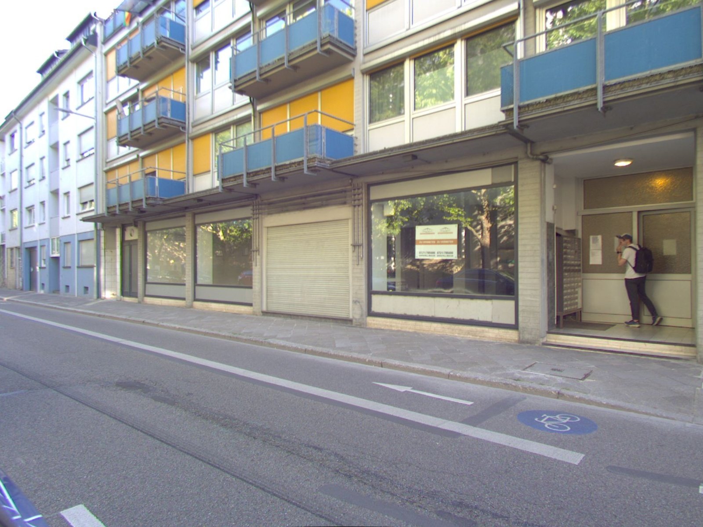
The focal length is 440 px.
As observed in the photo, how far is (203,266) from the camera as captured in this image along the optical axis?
15.9 m

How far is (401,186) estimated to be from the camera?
9.83 meters

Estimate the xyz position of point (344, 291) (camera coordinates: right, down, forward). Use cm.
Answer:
(-17, 68, 1093)

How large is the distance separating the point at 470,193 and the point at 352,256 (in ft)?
10.3

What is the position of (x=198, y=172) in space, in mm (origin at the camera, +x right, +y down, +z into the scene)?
(-5417, -3128, 15438)

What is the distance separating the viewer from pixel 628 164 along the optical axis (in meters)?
8.78

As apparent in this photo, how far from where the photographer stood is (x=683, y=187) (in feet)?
27.9

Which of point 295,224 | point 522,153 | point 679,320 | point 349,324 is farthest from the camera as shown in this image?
point 295,224

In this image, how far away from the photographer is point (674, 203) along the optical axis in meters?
8.56

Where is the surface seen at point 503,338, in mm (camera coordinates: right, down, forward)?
(2874, 1382, 8335)

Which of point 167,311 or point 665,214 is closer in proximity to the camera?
point 665,214

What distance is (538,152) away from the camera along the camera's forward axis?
25.7 feet

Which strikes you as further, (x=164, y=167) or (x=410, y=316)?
(x=164, y=167)

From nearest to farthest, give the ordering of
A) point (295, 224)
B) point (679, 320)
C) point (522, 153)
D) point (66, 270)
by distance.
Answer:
point (522, 153) < point (679, 320) < point (295, 224) < point (66, 270)

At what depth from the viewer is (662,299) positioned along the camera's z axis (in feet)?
28.9

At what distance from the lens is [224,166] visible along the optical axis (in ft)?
38.8

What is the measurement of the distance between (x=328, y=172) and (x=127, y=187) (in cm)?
965

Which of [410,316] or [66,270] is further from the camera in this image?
[66,270]

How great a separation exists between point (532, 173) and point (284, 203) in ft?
22.5

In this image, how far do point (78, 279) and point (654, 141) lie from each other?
25.4 metres

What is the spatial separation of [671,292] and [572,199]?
2.57m

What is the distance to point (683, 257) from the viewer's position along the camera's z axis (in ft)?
28.0

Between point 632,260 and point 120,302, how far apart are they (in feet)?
63.5
